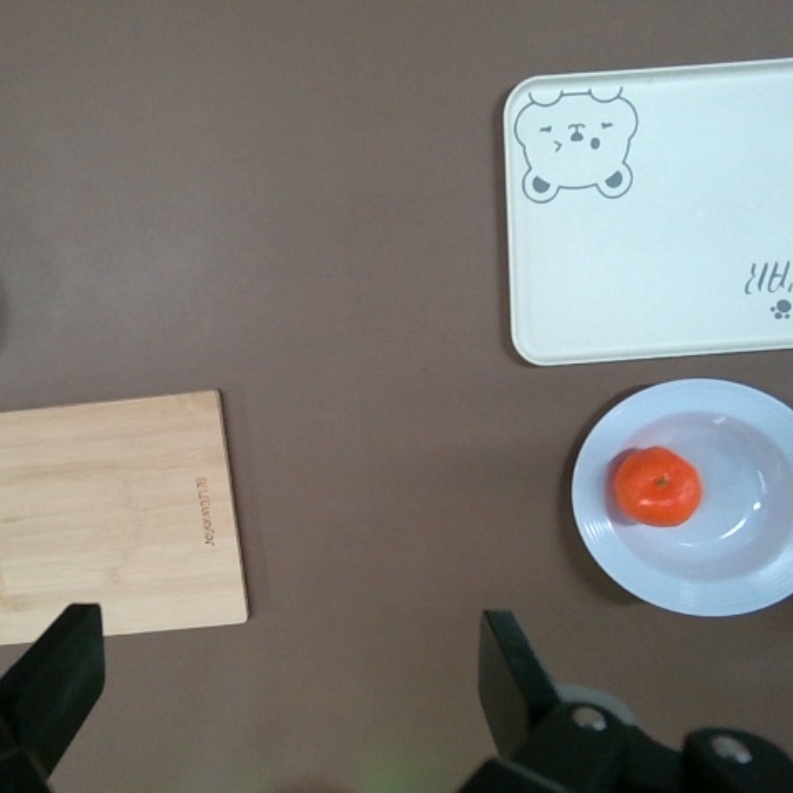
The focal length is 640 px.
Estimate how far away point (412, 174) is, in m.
0.603
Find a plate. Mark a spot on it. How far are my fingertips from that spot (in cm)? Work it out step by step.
Where the fingertips would meet: pixel (292, 645), depth ≈ 16.4 cm
Plate: pixel (759, 537), depth ≈ 64.4 cm
Ahead = object depth − fingertip depth = 64.4 − 16.4 = 48.0 cm
Right of the fingertips ≈ 44.4 cm
Down from the fingertips ≈ 7.4 cm
Distance = √(ahead² + right² + down²) = √(48.0² + 44.4² + 7.4²) = 65.8 cm
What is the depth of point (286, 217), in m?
0.608
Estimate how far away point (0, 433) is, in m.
0.623
